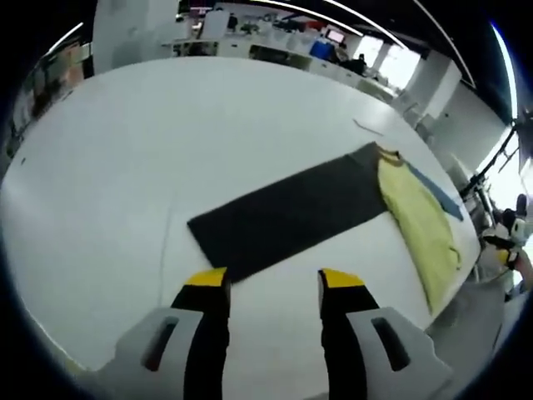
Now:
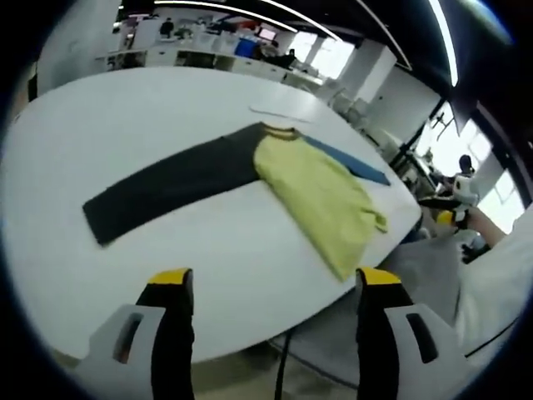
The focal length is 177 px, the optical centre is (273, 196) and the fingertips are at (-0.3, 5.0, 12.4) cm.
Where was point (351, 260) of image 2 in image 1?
[440, 296]
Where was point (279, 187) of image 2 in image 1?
[403, 222]
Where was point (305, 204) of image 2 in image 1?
[418, 240]
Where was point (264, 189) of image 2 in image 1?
[392, 222]
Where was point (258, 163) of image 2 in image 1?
[385, 193]
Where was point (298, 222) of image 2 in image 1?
[413, 259]
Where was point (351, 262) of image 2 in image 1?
[440, 297]
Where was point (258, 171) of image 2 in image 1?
[386, 201]
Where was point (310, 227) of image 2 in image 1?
[422, 264]
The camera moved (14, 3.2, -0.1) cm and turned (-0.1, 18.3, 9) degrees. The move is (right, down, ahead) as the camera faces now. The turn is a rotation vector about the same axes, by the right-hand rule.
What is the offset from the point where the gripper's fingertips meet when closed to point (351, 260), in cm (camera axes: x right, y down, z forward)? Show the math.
Match in image 1: (440, 296)
Lens distortion: too large to triangulate
Depth ≈ 27.9 cm
Right of the camera ≈ 13.9 cm
Down from the camera ≈ 11.4 cm
From the fingertips = (right, down, depth) - fingertips = (13.9, 11.4, 27.9) - (-0.3, 5.0, 12.4) = (14.2, 6.4, 15.5) cm
Between the fingers? no
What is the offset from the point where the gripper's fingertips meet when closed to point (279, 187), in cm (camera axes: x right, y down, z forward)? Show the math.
Match in image 1: (403, 222)
Lens distortion: too large to triangulate
Depth ≈ 32.5 cm
Right of the camera ≈ 1.0 cm
Down from the camera ≈ -1.5 cm
From the fingertips = (right, down, depth) - fingertips = (1.0, -1.5, 32.5) - (-0.3, 5.0, 12.4) = (1.3, -6.5, 20.1) cm
Between the fingers? no
